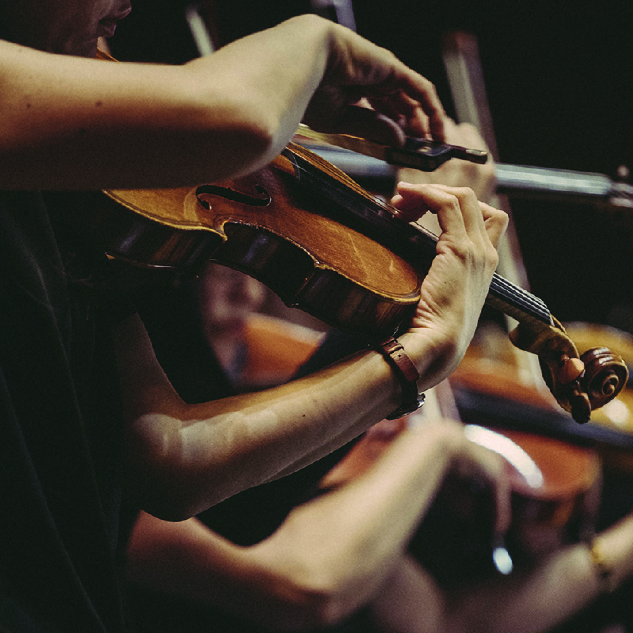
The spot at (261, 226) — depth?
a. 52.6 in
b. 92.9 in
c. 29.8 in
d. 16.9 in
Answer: d
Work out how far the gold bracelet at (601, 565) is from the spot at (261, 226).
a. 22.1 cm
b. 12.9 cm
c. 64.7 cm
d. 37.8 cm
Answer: c
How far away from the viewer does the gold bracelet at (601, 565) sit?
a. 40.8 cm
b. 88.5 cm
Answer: b
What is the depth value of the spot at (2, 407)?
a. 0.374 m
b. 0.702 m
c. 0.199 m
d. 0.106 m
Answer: a
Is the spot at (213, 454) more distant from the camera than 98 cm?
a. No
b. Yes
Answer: a
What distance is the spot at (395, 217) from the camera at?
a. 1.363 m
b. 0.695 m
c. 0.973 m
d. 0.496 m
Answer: d
